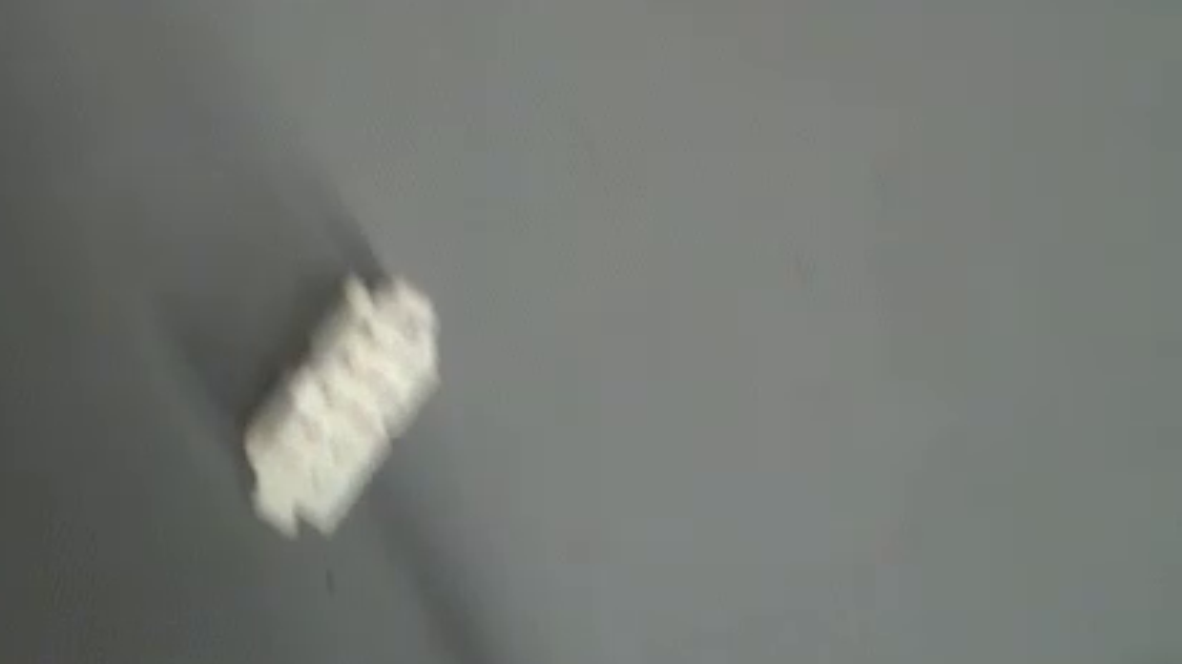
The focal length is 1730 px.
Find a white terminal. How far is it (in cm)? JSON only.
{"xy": [319, 442], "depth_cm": 20.4}
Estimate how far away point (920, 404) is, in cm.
23.1
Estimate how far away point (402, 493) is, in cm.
22.6
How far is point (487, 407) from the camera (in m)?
0.22
